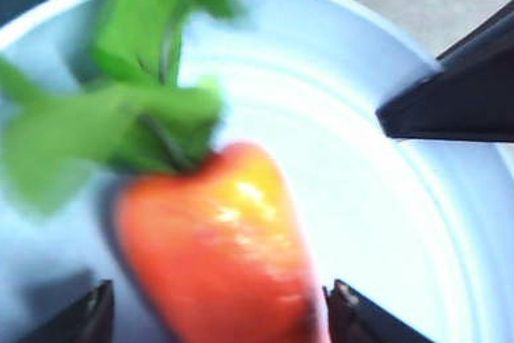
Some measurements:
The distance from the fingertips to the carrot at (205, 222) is 1in.
